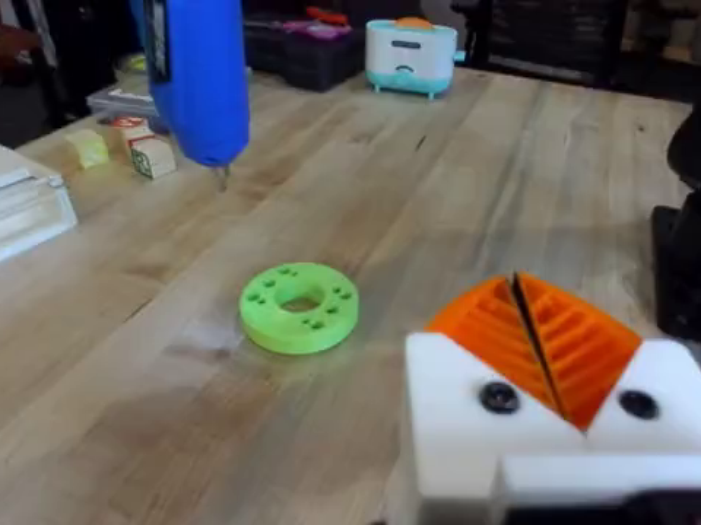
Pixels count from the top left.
Checking the point at (162, 53) against the point at (343, 115), the farther from the camera turns out to be the point at (343, 115).
Between the point at (276, 486) and the point at (314, 178), the nearer to the camera turns out to be the point at (276, 486).
The point at (316, 260) and the point at (561, 76) differ in depth, and the closer of them is the point at (316, 260).
